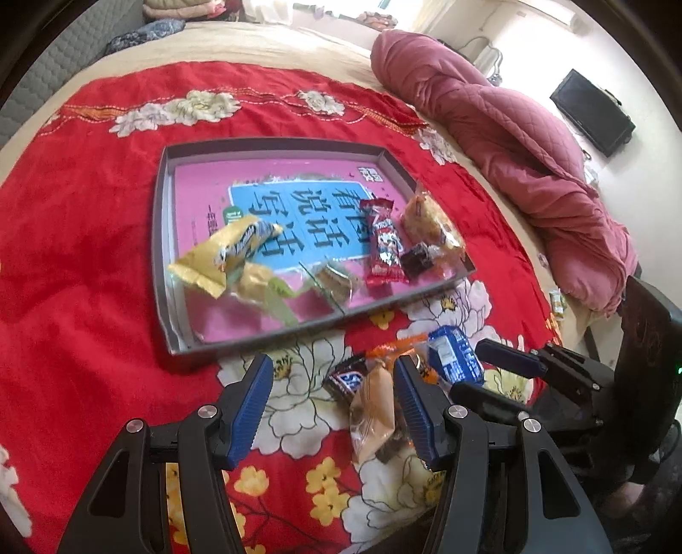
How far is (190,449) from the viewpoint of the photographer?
0.184 feet

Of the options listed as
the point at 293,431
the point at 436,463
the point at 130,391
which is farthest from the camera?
the point at 293,431

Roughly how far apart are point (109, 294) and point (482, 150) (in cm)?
82.4

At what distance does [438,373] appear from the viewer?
208 millimetres

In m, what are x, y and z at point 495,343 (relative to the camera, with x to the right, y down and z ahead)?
(0.120, 0.039, 0.169)

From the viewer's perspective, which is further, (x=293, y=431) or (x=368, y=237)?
(x=368, y=237)

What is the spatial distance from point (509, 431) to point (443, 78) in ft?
2.879

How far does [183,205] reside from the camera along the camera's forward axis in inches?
8.28

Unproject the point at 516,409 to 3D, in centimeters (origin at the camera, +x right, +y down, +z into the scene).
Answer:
(10.0, 6.5, 11.0)

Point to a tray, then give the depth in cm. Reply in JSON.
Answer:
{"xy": [158, 238], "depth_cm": 16.7}

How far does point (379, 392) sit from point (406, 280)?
0.362 feet

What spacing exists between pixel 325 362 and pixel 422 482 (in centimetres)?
12.8

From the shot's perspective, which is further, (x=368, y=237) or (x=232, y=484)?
(x=368, y=237)

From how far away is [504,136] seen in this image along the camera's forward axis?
0.530m

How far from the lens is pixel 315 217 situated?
10.18 inches

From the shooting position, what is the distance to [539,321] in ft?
1.075

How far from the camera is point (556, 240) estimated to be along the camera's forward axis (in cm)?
48.8

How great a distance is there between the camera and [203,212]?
0.708ft
